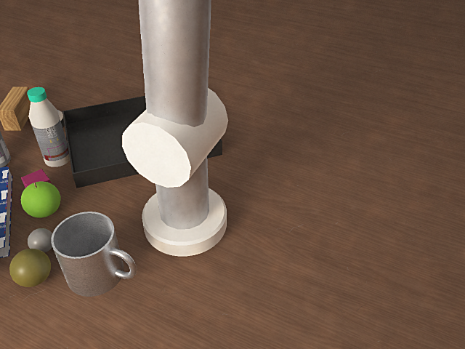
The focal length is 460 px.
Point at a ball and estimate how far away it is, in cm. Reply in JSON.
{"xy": [30, 267], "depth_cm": 65.4}
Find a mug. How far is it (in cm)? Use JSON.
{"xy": [94, 266], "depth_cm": 63.5}
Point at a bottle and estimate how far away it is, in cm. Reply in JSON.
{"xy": [47, 129], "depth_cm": 83.3}
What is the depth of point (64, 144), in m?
0.878
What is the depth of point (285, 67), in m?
1.188
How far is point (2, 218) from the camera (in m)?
0.759
